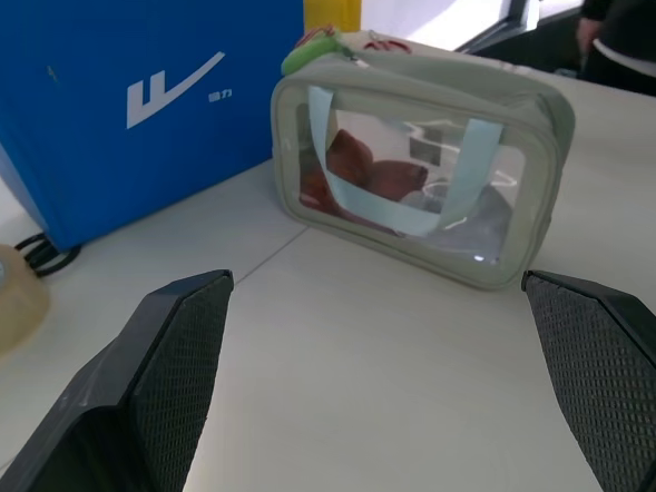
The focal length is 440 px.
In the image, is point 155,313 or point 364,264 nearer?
point 155,313

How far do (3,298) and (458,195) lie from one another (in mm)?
361

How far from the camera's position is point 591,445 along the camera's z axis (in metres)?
0.074

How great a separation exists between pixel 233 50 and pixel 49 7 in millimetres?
161

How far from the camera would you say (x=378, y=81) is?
33.9 cm

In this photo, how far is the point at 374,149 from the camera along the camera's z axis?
371 millimetres

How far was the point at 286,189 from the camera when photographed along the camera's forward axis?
1.438 ft

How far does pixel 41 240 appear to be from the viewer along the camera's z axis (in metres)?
0.439

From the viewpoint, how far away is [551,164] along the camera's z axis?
29.2cm

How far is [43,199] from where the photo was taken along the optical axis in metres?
0.383

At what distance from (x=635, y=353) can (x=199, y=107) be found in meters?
0.441

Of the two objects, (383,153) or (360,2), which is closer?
(383,153)

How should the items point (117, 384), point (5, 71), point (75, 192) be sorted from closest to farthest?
point (117, 384) → point (5, 71) → point (75, 192)

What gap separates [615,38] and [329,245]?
860mm

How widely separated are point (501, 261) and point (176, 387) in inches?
12.73

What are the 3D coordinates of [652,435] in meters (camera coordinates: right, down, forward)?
(0.047, 0.028, 0.061)

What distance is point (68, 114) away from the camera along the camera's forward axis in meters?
0.360

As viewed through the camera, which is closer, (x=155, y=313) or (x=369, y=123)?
(x=155, y=313)

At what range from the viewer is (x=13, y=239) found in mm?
442

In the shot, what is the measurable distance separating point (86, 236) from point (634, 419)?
1.506ft

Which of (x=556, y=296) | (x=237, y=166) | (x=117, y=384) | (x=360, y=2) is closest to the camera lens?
(x=117, y=384)

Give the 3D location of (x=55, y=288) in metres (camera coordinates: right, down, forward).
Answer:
(-0.246, 0.039, 0.398)

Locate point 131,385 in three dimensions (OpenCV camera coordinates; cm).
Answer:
(-2.7, 1.9, 6.0)
